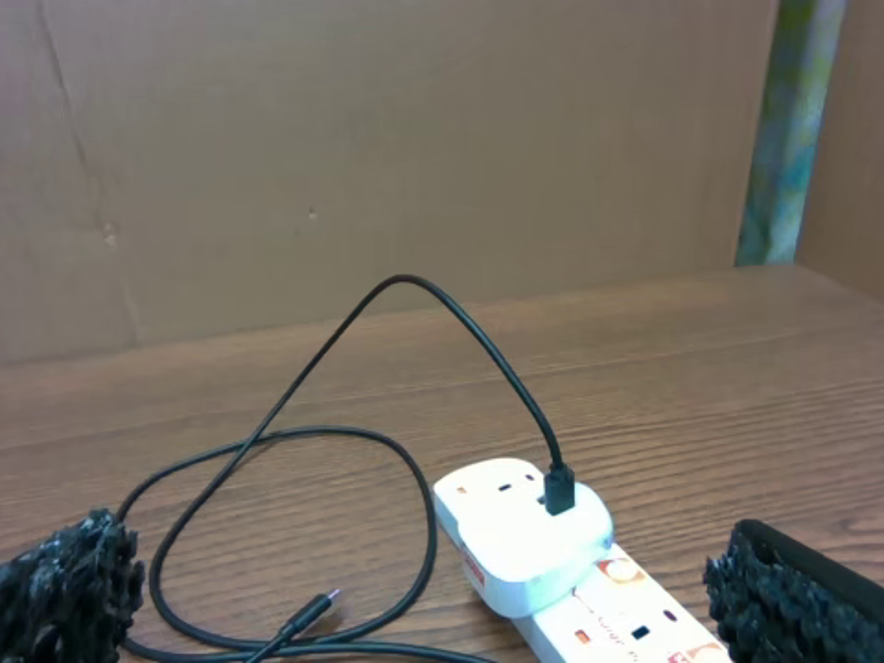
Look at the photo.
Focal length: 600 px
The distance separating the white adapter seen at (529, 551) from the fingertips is 18 cm.
